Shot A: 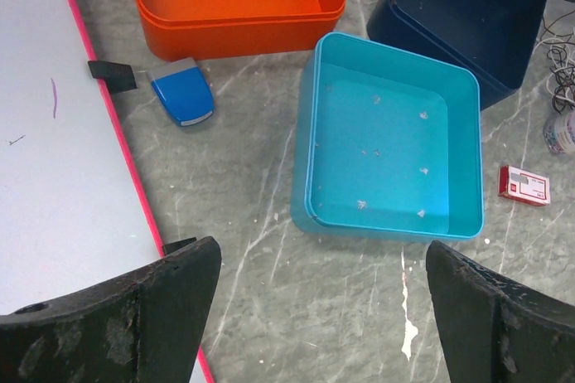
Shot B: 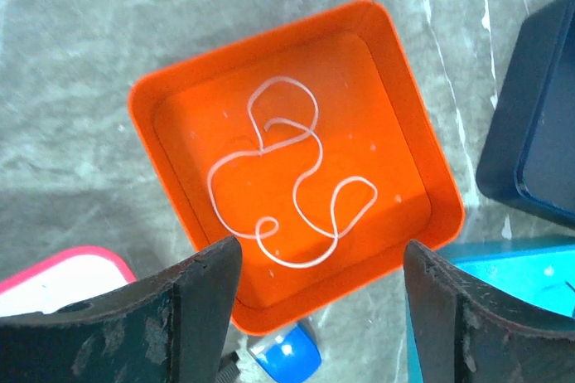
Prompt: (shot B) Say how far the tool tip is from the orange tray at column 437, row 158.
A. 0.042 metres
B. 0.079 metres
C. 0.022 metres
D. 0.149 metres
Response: D. 0.149 metres

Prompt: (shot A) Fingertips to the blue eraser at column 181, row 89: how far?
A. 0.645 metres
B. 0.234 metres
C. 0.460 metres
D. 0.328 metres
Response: B. 0.234 metres

